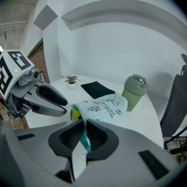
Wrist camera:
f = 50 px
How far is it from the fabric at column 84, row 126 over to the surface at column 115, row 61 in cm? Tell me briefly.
Estimated: 56.2 cm.
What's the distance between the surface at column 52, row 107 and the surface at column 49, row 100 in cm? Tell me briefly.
Around 1.8 cm, point to point.
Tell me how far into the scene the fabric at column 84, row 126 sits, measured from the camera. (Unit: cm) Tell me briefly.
Roughly 10.2 cm from the viewpoint.
